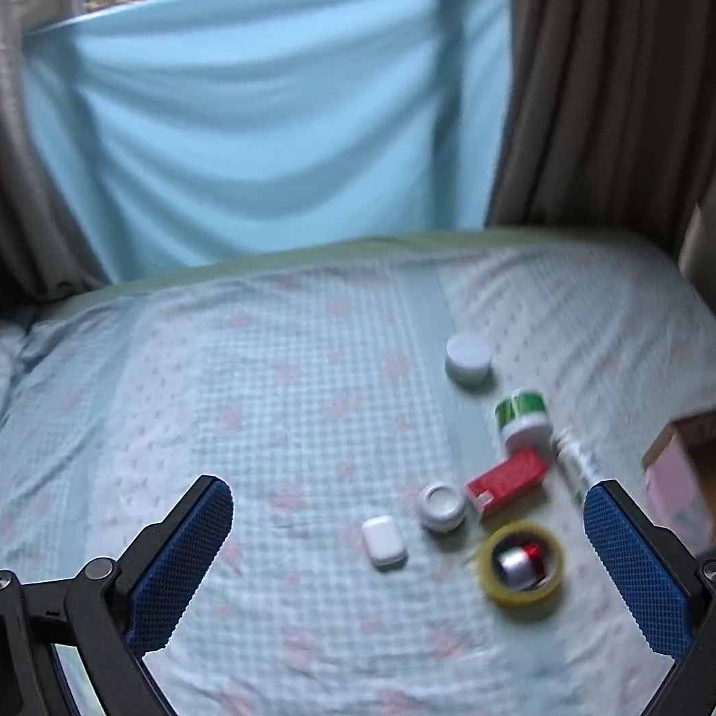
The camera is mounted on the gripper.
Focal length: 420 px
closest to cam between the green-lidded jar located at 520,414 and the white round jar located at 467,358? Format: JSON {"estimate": "green-lidded jar"}
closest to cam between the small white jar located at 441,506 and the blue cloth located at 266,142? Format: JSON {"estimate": "small white jar"}
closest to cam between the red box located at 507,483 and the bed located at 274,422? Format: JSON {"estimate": "red box"}
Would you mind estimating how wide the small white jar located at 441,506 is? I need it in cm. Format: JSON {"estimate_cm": 6.2}
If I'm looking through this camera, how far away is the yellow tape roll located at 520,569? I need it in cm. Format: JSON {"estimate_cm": 40.2}
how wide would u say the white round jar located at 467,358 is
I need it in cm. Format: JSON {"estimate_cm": 6.8}
